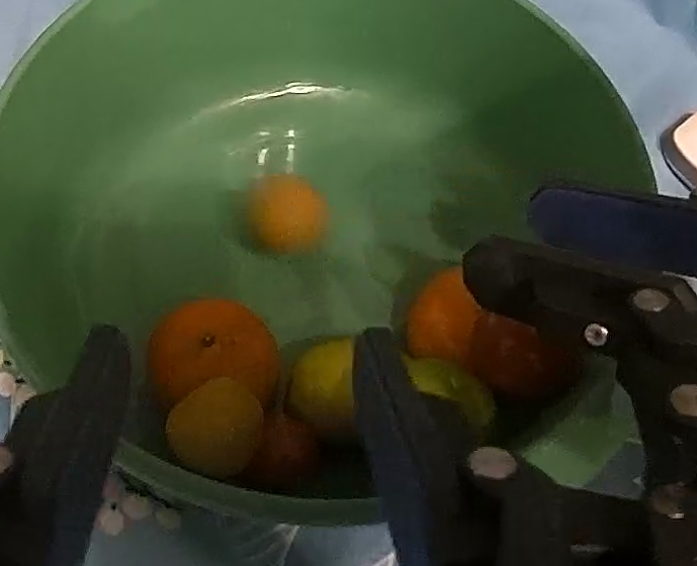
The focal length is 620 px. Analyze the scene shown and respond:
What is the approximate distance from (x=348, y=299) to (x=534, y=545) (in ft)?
0.541

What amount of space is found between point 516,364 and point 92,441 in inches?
4.41

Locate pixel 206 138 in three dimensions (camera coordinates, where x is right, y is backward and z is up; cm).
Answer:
(-5.7, -24.2, 5.8)

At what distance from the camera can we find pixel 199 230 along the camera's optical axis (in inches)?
9.05

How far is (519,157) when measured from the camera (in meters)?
0.238

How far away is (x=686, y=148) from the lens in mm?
281

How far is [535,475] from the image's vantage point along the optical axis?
0.078 m

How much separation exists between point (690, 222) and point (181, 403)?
138 millimetres

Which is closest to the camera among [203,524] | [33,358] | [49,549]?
[49,549]

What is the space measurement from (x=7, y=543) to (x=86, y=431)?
0.025 metres

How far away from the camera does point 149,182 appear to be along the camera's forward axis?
22.9 cm

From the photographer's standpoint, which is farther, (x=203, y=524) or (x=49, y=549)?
(x=203, y=524)

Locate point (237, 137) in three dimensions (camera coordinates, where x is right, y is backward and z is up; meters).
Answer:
(-0.045, -0.246, 0.059)

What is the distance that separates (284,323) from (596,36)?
0.885ft

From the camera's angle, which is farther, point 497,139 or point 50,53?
point 497,139

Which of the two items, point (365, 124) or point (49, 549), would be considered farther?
point (365, 124)

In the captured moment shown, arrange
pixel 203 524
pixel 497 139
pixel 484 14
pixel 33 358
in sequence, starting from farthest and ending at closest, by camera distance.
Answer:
1. pixel 497 139
2. pixel 484 14
3. pixel 203 524
4. pixel 33 358

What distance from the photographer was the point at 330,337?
0.718 feet

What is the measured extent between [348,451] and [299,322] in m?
0.055

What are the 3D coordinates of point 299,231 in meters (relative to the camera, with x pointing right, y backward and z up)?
(-0.018, -0.227, 0.019)

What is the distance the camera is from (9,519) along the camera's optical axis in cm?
6.5

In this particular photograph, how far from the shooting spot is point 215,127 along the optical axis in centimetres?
24.4

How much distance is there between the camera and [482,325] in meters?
0.171
